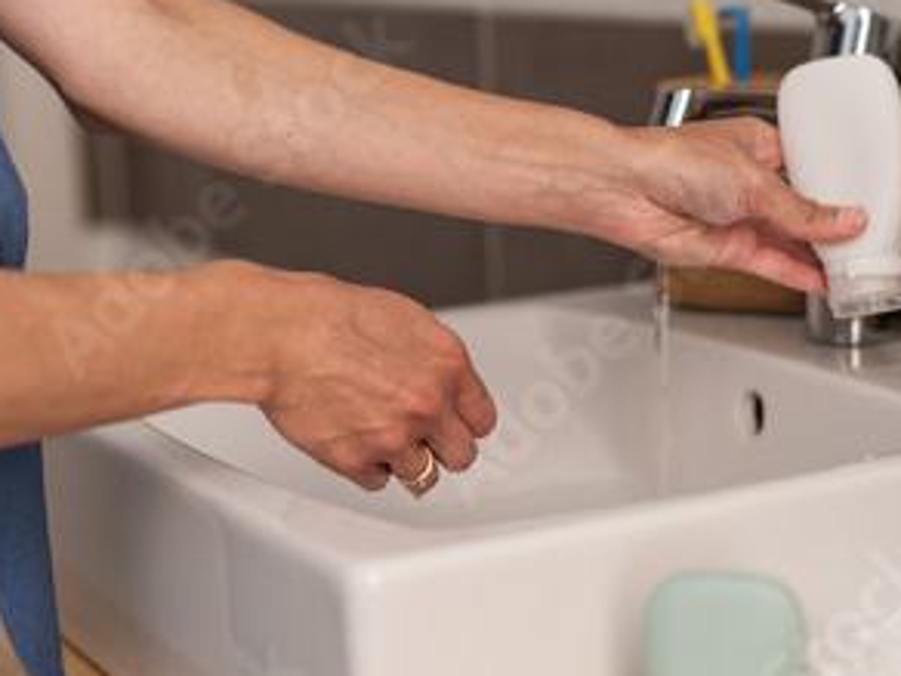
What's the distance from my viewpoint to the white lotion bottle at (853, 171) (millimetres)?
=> 1198 millimetres
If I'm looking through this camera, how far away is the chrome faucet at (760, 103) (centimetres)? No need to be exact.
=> 135 centimetres
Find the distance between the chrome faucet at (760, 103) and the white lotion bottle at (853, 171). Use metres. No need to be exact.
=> 0.16 metres
